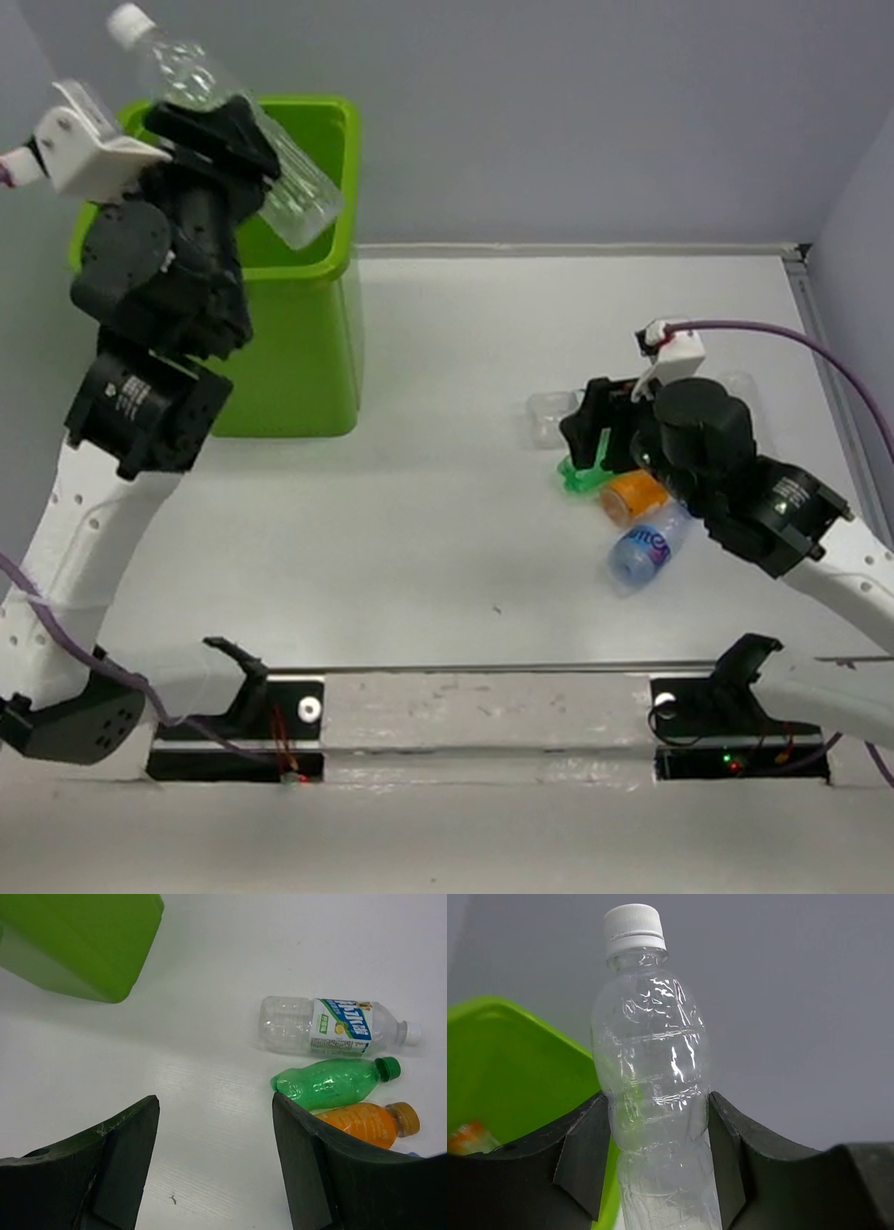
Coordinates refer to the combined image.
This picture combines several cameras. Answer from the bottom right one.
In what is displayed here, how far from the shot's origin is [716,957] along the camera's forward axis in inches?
18.99

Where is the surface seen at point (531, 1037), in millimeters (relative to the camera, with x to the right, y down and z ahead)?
(-228, -45, 439)

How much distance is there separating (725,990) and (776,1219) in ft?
1.588

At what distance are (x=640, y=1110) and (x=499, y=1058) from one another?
42.5 cm

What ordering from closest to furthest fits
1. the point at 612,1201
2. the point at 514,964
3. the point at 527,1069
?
the point at 612,1201 < the point at 527,1069 < the point at 514,964

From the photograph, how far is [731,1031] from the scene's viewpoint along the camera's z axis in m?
0.543

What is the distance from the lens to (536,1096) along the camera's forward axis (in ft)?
1.620

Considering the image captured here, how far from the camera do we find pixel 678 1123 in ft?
0.437

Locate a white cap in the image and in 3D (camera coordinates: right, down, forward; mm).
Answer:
(634, 926), at (-19, -71, 138)

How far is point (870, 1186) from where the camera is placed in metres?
0.032

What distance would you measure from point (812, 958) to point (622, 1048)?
468mm

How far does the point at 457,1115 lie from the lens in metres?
0.505

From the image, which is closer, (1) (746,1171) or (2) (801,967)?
(1) (746,1171)

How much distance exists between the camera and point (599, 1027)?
138mm

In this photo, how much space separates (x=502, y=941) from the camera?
0.506m

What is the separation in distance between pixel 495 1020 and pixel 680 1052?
40.5 cm

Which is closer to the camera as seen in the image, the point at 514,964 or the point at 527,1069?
the point at 527,1069

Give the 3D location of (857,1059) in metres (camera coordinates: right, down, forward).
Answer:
(0.387, -0.014, 0.567)
